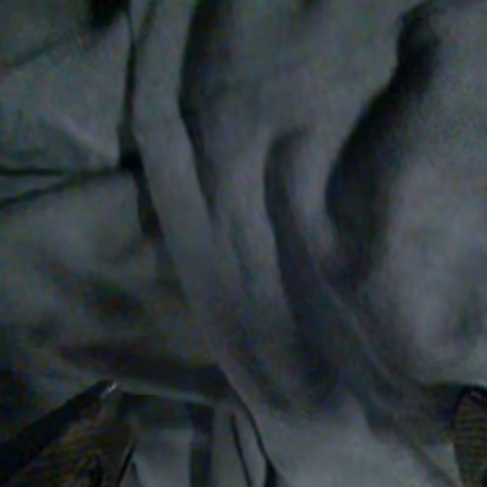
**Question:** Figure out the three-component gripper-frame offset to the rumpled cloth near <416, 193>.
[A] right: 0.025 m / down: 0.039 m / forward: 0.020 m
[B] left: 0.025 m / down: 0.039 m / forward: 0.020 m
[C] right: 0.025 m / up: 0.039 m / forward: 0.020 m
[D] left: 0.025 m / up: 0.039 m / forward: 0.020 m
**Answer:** C

